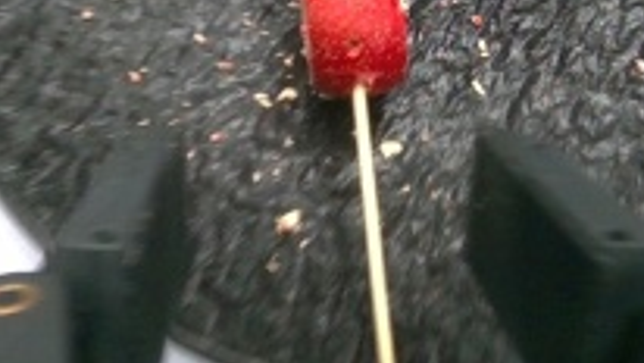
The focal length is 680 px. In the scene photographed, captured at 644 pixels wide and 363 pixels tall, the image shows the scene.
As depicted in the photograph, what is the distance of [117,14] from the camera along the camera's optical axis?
146 mm

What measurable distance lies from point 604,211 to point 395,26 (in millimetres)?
66

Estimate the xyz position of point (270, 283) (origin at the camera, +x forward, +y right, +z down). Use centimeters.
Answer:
(12.7, -1.0, 1.9)

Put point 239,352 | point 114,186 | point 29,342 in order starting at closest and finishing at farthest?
point 29,342 → point 114,186 → point 239,352

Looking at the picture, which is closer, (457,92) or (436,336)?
(436,336)

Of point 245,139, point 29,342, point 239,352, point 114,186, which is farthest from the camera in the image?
point 245,139

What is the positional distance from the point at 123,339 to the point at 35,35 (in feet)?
0.293

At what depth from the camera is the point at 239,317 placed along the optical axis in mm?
121

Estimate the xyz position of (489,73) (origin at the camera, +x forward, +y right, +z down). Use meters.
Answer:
(0.160, 0.038, -0.025)

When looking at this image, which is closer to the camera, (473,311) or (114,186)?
(114,186)

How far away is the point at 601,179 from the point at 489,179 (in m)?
0.066

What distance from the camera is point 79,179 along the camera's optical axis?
12.6 centimetres

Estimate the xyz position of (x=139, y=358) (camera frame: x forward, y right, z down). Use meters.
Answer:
(0.075, -0.020, 0.020)

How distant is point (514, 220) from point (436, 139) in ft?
0.208

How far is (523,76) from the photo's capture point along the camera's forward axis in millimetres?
161

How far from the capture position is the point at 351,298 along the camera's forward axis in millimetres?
130

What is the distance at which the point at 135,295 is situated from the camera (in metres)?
0.071

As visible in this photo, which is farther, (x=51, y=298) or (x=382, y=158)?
(x=382, y=158)

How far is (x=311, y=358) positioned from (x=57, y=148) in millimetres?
62

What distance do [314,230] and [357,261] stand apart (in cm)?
1.0

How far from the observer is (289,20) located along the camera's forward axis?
0.513ft

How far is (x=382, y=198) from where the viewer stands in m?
0.143

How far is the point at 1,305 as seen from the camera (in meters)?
0.064
